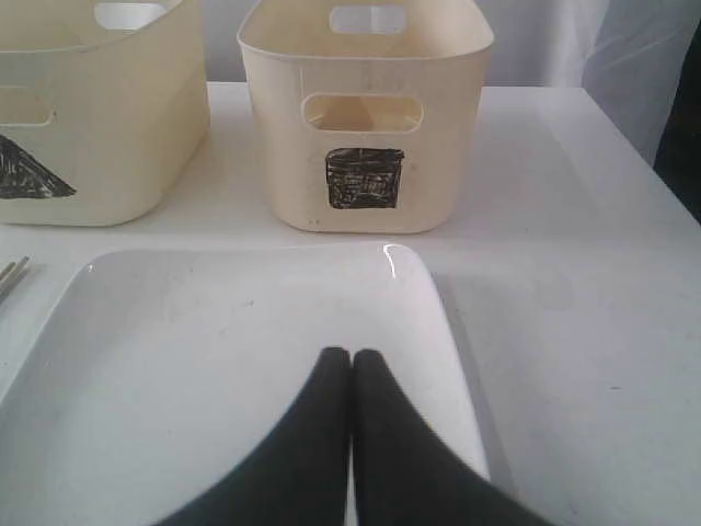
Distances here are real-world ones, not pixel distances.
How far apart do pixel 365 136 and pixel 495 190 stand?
0.187 m

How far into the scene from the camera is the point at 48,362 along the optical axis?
333 mm

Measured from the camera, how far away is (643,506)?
264 mm

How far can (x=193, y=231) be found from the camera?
1.498ft

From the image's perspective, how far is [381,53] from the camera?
0.571 metres

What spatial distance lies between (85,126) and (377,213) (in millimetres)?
222

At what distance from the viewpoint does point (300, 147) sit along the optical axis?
1.245ft

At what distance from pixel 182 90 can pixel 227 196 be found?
0.109m

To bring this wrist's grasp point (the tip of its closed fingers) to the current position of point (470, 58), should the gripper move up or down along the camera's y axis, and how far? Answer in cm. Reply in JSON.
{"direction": "up", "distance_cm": 14.1}

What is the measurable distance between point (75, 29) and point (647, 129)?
71.7cm

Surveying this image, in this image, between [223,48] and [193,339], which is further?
[223,48]

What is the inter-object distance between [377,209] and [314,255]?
6.0 centimetres

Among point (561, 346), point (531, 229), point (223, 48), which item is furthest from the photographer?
point (223, 48)

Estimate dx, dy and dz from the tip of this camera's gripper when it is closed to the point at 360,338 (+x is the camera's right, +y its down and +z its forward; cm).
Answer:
(0.8, 3.2, 23.2)

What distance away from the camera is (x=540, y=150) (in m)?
0.571

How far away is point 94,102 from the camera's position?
38.4 centimetres

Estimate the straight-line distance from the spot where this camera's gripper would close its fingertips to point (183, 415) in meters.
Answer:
0.218

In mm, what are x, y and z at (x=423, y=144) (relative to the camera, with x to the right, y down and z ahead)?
(51, -66, 373)

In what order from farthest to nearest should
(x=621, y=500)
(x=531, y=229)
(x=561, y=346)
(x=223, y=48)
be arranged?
(x=223, y=48)
(x=531, y=229)
(x=561, y=346)
(x=621, y=500)

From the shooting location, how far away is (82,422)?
30.3 cm

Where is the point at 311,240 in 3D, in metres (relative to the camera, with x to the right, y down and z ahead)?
(-0.031, 0.001, 0.445)

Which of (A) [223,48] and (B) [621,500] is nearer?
(B) [621,500]

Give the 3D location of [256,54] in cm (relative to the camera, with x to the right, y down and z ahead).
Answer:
(-5.8, -11.6, 34.1)

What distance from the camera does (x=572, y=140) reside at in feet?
1.927

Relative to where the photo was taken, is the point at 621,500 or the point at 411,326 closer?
the point at 621,500

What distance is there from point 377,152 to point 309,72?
0.076 metres

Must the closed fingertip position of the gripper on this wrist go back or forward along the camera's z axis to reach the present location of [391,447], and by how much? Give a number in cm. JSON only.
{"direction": "back", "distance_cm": 4.3}
